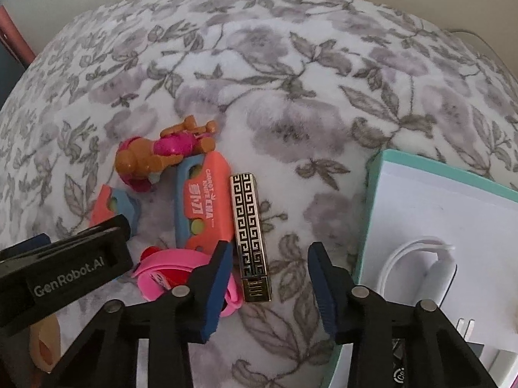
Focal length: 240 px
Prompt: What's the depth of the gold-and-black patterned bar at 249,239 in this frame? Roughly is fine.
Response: 14 cm

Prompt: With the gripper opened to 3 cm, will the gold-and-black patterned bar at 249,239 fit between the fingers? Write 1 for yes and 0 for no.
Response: 1

